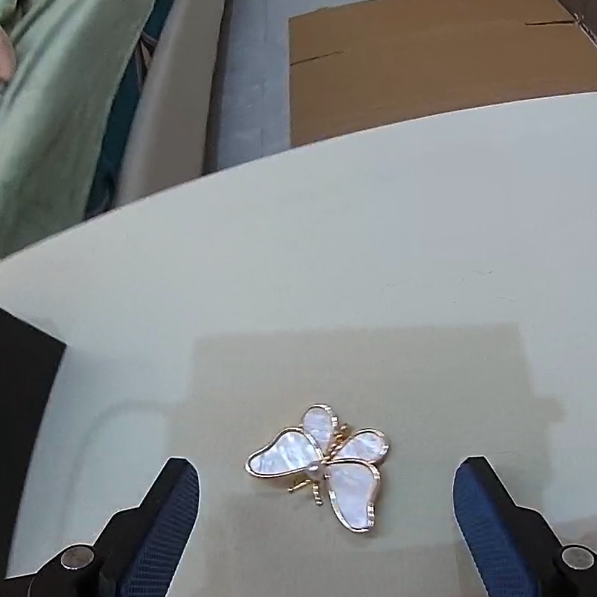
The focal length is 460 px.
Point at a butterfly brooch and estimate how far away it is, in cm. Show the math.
Location: (322, 449)
Opposite edges: (280, 433), (379, 488)
Size in pixels = √((379 − 280)² + (488 − 433)²) = 113 px
True size ≈ 3.5 cm
Depth = focal length × true size ÷ size in pixels = 460 × 3.5 ÷ 113 = 14.2 cm
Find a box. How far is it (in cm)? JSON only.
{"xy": [425, 53], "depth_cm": 79.1}
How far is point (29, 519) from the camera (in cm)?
15.8
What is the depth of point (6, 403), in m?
0.153
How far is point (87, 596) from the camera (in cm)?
6.4
